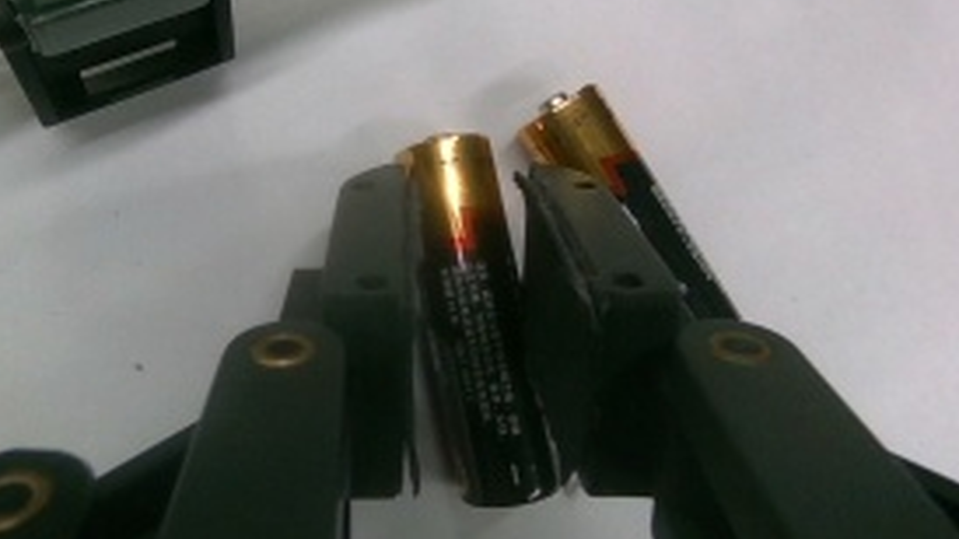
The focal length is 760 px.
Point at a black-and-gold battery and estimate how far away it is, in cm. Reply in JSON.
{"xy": [491, 425], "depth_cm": 8.9}
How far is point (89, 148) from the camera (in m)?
0.104
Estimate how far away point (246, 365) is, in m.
0.066
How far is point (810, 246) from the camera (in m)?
0.134
